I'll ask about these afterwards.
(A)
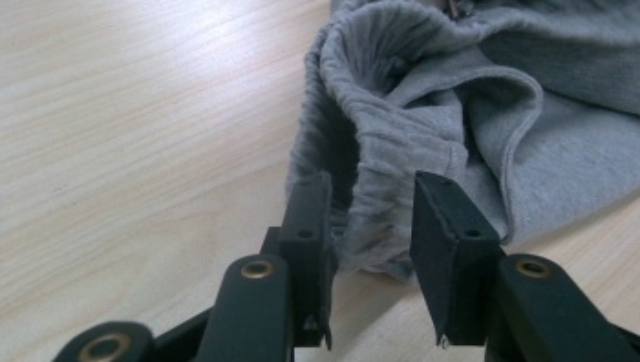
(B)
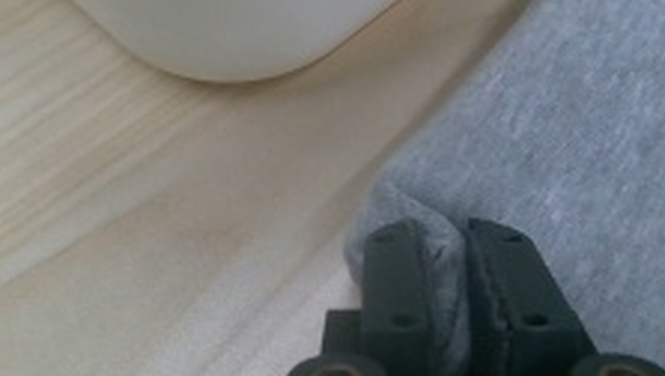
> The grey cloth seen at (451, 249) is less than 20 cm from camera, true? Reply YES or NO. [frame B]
YES
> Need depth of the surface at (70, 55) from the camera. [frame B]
15.8 cm
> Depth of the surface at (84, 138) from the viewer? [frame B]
14.5 cm
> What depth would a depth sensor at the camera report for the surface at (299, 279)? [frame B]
12.4 cm
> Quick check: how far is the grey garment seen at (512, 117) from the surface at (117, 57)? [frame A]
20.1 cm
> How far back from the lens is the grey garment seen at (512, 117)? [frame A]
15.6 cm
